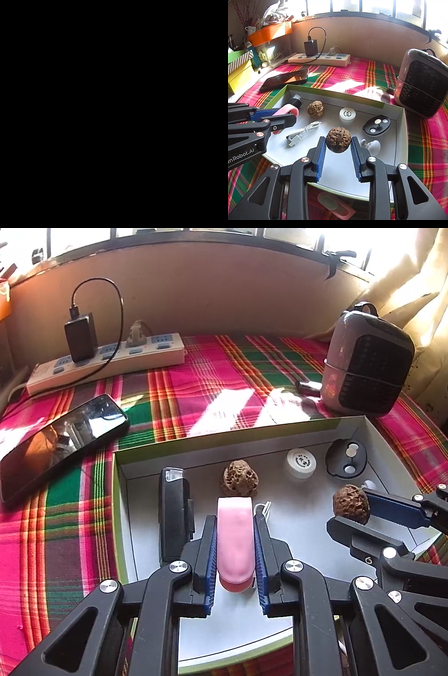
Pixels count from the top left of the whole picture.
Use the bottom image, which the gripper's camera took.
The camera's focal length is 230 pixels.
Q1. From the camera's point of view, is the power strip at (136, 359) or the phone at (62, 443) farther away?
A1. The farther one is the power strip.

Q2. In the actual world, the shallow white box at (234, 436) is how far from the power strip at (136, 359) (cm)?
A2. Best guess: 20.5 centimeters.

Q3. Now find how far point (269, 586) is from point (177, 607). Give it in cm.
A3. I'd say 3.2 centimeters.

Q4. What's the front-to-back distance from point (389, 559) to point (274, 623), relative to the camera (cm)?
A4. 3.2 centimeters, approximately.

